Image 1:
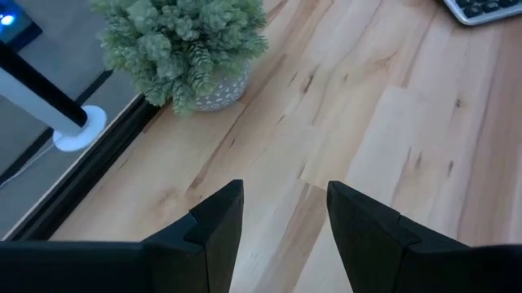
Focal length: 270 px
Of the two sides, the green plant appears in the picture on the left.
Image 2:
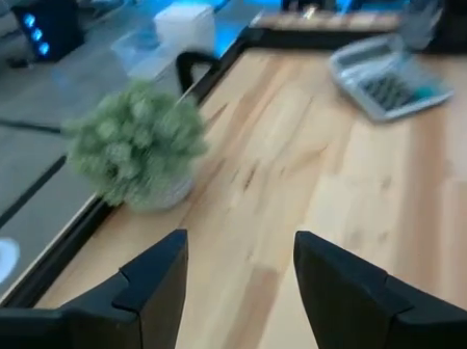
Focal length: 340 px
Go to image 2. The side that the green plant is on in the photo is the left.
